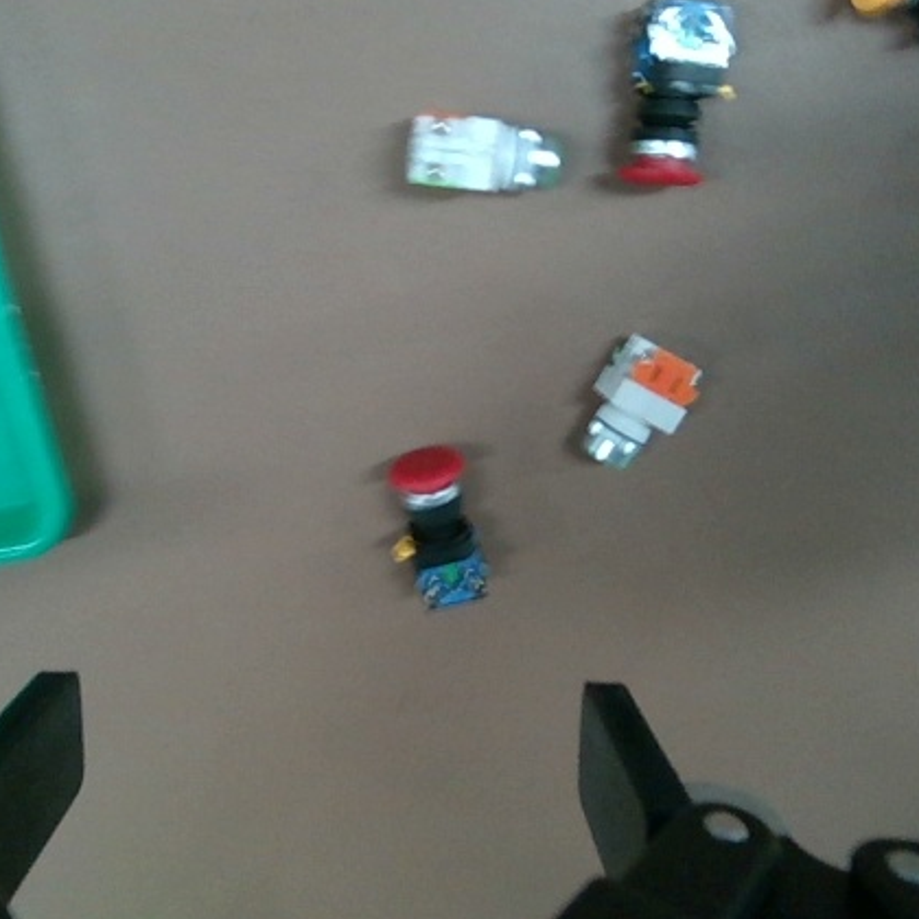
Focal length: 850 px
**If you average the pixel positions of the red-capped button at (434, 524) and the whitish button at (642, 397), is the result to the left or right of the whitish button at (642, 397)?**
Left

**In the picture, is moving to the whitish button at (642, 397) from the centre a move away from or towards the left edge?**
Away from

